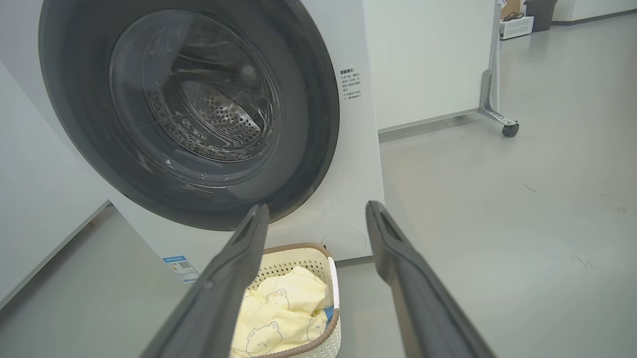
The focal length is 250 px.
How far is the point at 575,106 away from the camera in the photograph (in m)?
1.02

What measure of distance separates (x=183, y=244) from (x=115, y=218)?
0.87 metres

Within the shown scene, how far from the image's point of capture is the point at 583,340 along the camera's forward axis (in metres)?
0.39

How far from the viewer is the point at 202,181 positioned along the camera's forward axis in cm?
49.9

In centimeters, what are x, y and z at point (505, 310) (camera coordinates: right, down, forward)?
(36.9, 26.2, 47.0)

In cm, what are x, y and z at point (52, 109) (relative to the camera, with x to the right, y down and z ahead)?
(-46.3, -11.8, 41.5)

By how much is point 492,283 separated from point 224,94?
26.47 inches

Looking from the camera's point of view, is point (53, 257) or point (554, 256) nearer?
point (554, 256)

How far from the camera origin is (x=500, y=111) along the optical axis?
1148mm

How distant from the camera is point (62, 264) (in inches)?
37.61

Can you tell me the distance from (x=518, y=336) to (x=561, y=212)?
1.263 ft

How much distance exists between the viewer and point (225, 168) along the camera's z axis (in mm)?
510

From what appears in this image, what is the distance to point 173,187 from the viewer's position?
0.49 m

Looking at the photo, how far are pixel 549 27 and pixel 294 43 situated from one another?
11.469 feet

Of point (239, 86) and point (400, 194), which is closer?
point (239, 86)

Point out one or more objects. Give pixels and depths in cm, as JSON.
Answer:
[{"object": "perforated steel drum", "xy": [219, 114], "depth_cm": 49.2}]

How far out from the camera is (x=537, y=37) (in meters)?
2.14

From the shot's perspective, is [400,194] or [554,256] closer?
[554,256]
